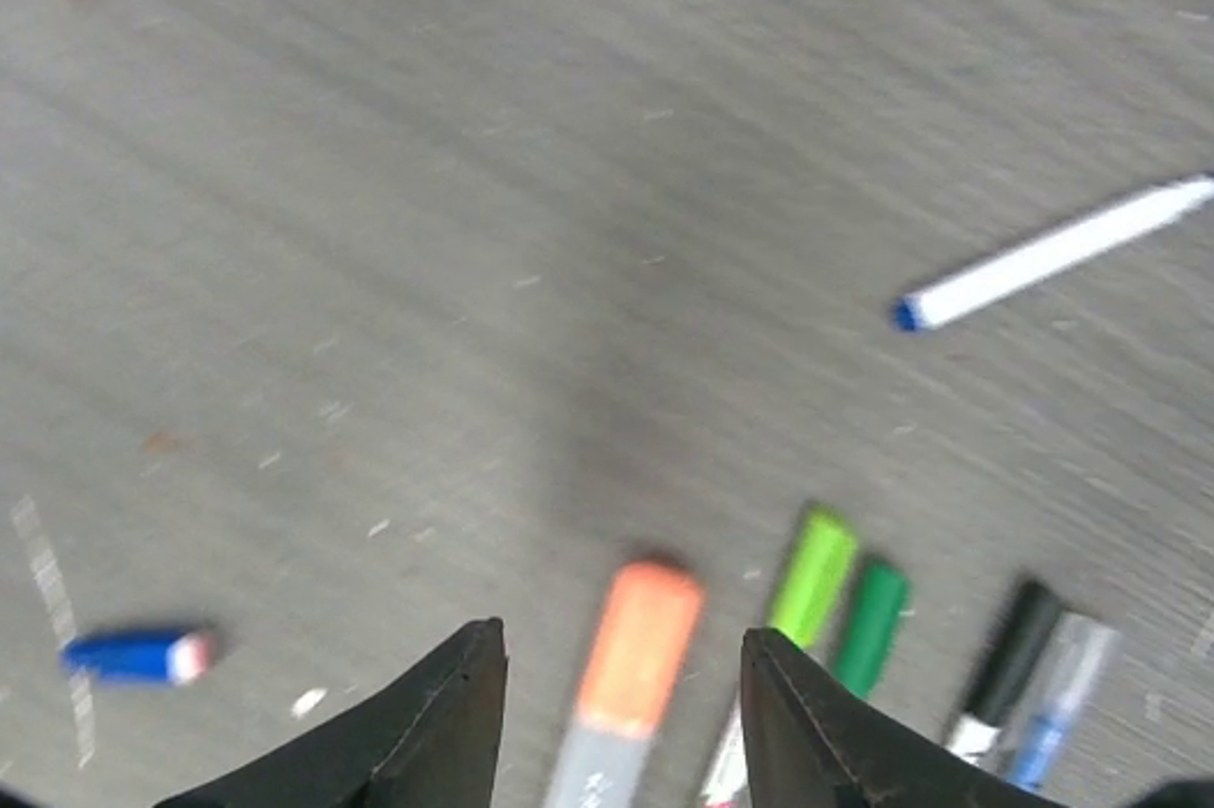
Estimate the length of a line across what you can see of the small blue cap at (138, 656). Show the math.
True span ≈ 4.3 cm
Endpoints: (61, 656), (211, 656)
Span in pixels = 211 − 61 = 150 px
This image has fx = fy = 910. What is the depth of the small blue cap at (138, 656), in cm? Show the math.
Depth = focal length × true span / span in pixels = 910 × 4.3 / 150 = 26.1 cm
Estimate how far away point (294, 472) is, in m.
0.249
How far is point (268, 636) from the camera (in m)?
0.260
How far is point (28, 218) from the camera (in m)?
0.235
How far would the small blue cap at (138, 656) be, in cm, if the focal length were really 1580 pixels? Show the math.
Depth = focal length × true span / span in pixels = 1580 × 4.3 / 150 = 45.3 cm
